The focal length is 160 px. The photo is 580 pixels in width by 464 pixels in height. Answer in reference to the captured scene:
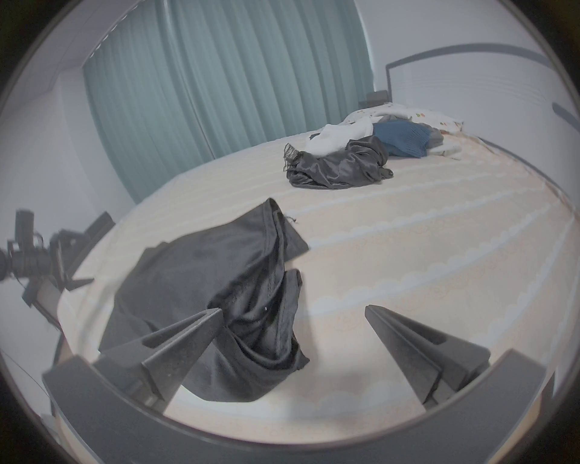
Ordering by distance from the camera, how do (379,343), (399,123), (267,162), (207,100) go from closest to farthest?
(379,343) → (399,123) → (267,162) → (207,100)

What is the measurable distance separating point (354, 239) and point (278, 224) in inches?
3.63

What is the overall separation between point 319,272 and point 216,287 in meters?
0.10

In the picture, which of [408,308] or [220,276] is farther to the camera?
[220,276]

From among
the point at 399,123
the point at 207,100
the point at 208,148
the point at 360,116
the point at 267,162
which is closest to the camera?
the point at 399,123

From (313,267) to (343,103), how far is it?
1.68 m

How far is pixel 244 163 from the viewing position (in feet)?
2.16

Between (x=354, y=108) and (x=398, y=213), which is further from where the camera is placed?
(x=354, y=108)

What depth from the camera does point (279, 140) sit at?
1.01 metres

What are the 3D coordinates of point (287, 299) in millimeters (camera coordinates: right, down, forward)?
(-2, 56, 124)

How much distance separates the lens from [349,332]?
102 millimetres

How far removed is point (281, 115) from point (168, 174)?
1.47 m

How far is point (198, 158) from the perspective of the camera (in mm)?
1454

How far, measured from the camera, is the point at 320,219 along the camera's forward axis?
8.42 inches

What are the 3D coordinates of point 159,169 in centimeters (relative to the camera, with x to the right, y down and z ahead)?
(-157.4, -76.3, 148.2)

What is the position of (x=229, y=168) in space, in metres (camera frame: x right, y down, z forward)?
(-0.275, -0.292, 0.660)

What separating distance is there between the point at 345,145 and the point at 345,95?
56.72 inches

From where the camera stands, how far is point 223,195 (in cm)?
39.3

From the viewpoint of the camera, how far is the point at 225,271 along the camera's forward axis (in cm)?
13.8

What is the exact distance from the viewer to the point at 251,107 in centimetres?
117.1

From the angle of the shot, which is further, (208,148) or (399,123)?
(208,148)

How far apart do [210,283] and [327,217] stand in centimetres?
16.5

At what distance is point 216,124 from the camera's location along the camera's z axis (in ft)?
4.09
